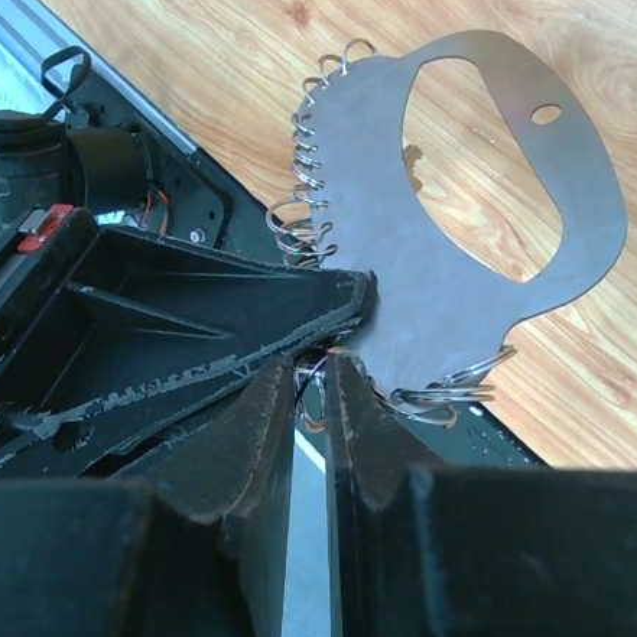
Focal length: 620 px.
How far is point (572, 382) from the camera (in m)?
0.298
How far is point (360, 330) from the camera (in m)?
0.167
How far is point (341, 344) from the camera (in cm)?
16.6
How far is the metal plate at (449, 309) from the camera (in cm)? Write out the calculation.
Real size ≈ 8.1 cm
Edge pixels: (320, 246), (607, 155)
Apparent size = √((607 − 320)² + (246 − 155)²) = 301 px
Depth = focal length × real size / apparent size = 620 × 8.1 / 301 = 16.7 cm
